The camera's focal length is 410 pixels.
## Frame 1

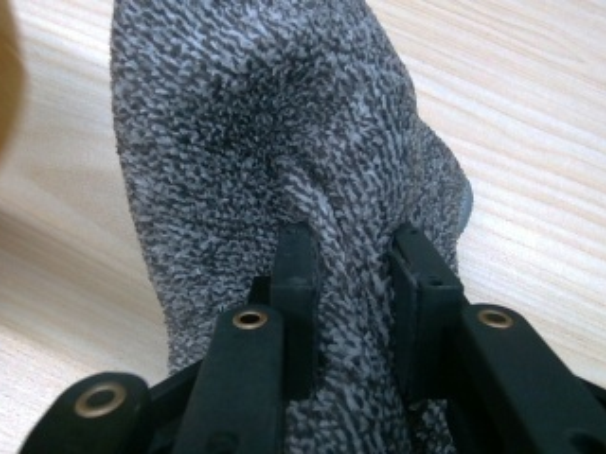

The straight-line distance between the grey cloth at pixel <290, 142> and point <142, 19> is four centimetres.
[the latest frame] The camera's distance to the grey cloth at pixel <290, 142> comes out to ten centimetres.
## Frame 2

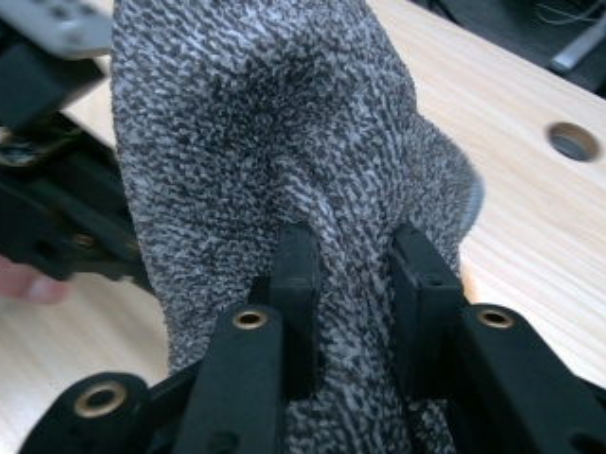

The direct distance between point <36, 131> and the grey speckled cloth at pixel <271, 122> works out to thirteen centimetres.
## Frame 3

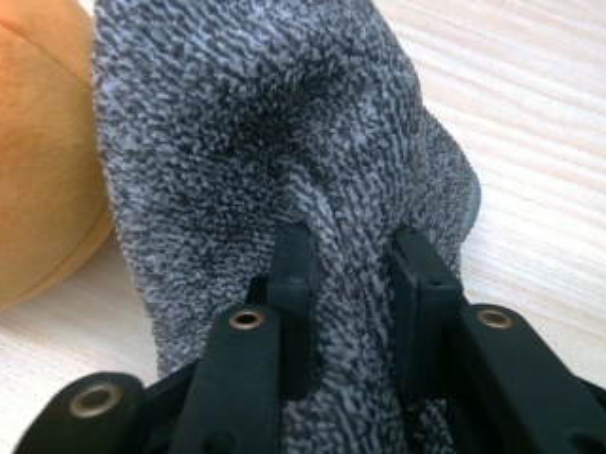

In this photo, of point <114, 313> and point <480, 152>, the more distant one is point <480, 152>.
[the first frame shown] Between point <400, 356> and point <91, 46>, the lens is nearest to point <400, 356>.
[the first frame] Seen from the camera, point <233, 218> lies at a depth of ten centimetres.
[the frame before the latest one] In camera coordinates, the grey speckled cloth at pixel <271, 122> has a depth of ten centimetres.
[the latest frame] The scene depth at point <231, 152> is nine centimetres.
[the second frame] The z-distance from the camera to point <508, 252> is thirty centimetres.
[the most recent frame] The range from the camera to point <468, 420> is seven centimetres.
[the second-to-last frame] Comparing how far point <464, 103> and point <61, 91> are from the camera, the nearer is point <61, 91>.
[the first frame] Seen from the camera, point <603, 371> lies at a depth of sixteen centimetres.
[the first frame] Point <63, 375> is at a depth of fifteen centimetres.
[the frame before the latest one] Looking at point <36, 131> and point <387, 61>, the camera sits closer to point <387, 61>.
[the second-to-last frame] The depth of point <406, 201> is ten centimetres.
